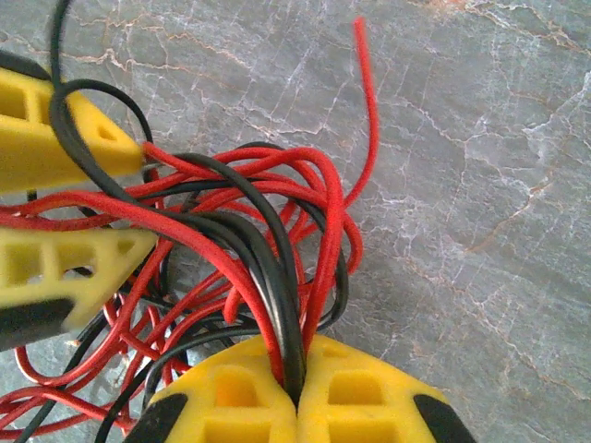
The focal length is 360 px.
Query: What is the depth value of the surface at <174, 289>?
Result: 15.5 centimetres.
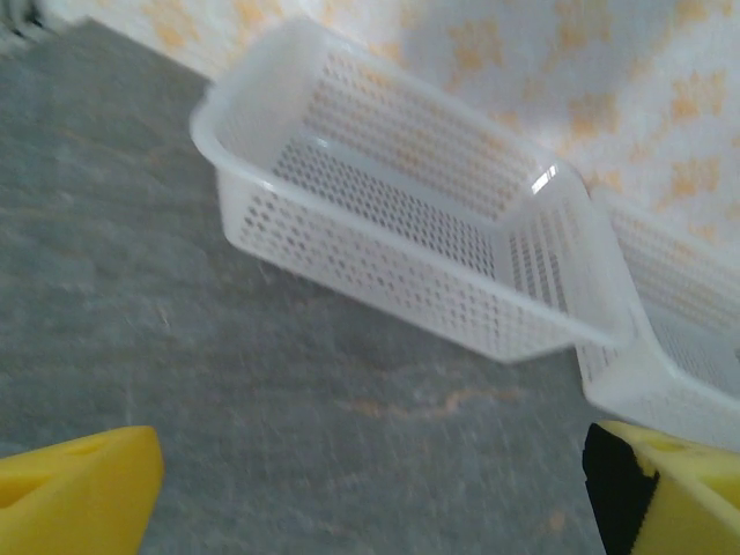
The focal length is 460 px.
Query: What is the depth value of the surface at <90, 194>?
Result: 33.7 centimetres.
